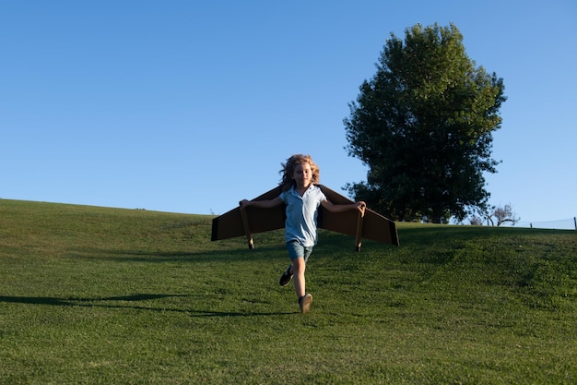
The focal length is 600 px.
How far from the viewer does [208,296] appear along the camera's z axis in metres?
9.56

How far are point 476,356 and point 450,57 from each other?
111 ft

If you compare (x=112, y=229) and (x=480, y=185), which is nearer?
(x=112, y=229)

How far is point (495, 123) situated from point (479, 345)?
103 ft

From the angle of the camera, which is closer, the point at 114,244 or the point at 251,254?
the point at 251,254

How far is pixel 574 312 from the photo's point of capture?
8773mm

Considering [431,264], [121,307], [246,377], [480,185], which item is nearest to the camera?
[246,377]

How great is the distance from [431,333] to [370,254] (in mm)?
7081

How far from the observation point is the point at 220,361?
5.40 metres

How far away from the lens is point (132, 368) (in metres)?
5.21

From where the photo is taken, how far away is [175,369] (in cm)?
514

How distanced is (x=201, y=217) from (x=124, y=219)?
9.83 feet

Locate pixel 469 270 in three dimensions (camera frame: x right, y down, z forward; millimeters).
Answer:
(3572, 1545, 11859)

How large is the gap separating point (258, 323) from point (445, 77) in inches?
1216

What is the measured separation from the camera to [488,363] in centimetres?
520

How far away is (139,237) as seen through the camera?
19.5 m

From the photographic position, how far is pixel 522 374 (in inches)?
192

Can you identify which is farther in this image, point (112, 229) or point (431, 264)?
point (112, 229)

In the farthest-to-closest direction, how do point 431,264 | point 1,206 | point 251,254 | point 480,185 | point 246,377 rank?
point 480,185 → point 1,206 → point 251,254 → point 431,264 → point 246,377

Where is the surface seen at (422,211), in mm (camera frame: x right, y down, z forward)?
(7889, 1139, 35375)

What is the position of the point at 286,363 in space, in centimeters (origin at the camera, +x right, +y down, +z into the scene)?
(-2, 149, 527)

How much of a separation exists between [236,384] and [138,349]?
1798mm

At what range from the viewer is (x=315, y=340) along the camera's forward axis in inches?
252
